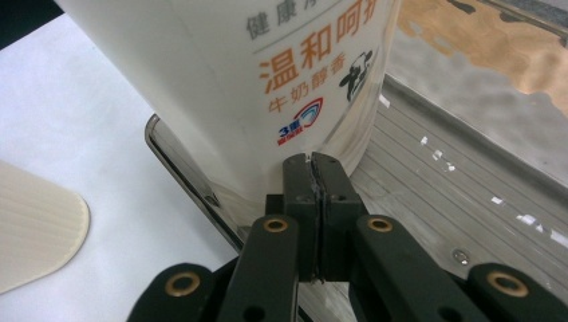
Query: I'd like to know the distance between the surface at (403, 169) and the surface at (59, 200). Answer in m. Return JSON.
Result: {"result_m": 0.207}
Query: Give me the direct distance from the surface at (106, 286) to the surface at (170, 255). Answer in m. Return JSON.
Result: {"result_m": 0.040}
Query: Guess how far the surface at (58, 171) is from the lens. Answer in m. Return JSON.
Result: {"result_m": 0.207}
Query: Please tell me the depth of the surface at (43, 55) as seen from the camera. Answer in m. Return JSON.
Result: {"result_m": 0.264}
